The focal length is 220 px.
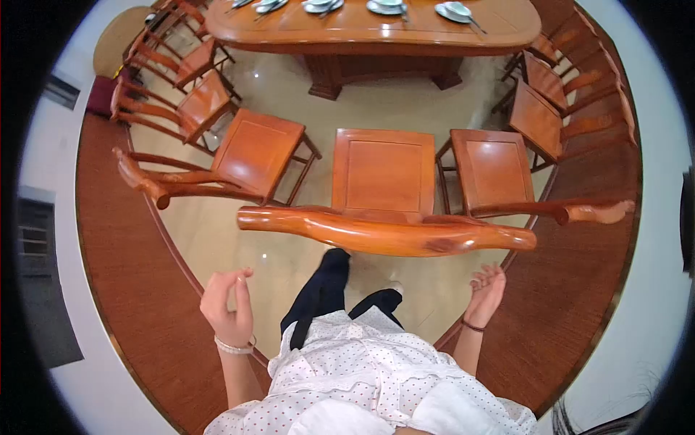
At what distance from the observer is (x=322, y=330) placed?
0.402 meters

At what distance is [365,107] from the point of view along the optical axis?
4.733ft

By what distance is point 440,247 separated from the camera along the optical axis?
302 millimetres

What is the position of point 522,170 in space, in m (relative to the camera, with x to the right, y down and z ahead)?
(0.820, -0.264, 0.873)

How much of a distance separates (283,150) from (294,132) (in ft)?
0.328

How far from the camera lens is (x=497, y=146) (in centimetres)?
86.1

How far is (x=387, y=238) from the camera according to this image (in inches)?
12.09

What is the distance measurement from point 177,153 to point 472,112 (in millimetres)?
2513

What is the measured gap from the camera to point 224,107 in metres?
1.000

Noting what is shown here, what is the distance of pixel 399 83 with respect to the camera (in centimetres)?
135.4

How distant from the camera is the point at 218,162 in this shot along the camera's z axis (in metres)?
0.928

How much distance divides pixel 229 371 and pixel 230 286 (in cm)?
14.6

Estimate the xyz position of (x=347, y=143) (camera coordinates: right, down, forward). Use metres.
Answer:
(-0.052, -0.336, 0.909)

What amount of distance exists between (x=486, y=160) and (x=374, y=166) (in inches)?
20.47

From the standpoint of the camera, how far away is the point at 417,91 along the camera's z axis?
1.352 metres

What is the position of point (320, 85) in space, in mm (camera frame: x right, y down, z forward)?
(-256, -892, 1239)
